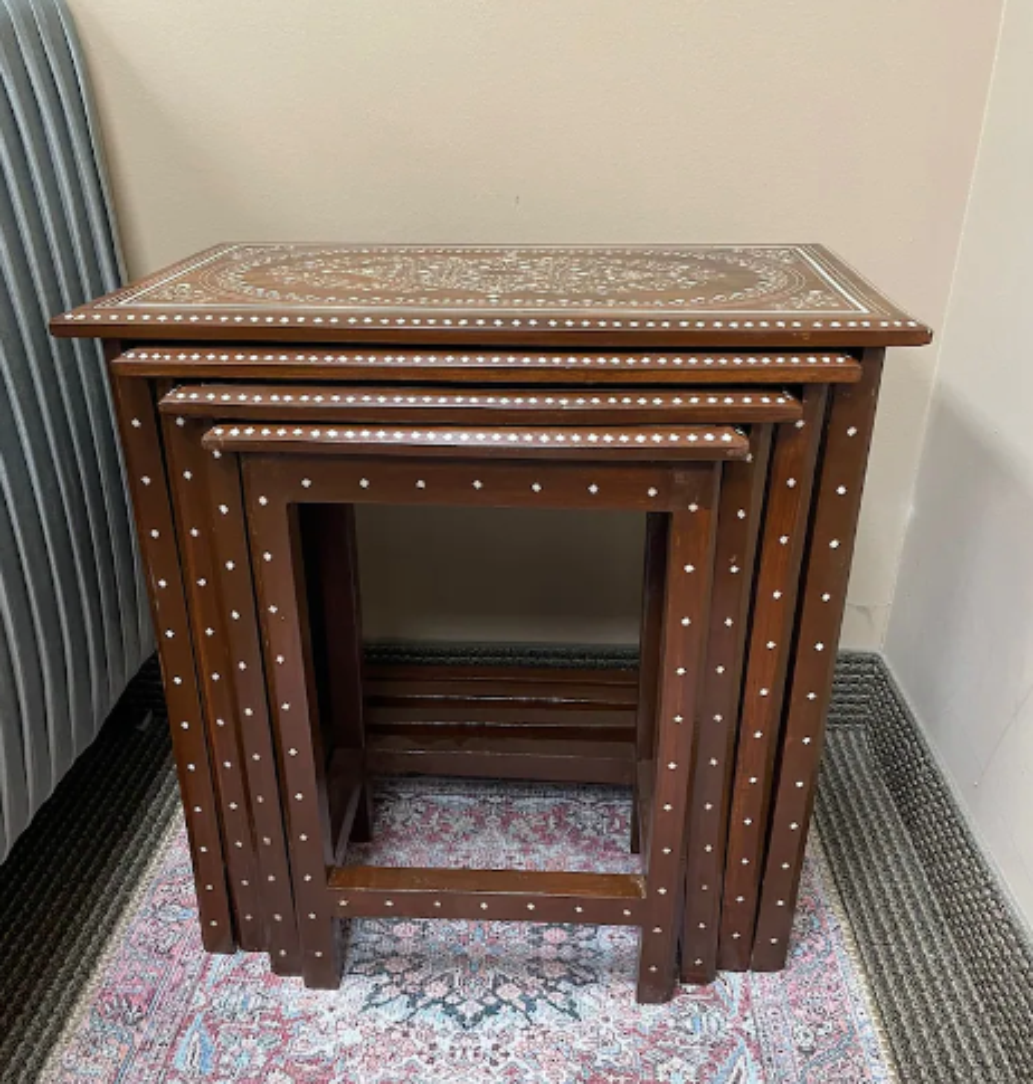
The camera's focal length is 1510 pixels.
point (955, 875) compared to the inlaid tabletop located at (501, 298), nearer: inlaid tabletop located at (501, 298)
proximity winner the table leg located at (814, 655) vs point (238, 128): table leg located at (814, 655)
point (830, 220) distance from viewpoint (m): 1.35
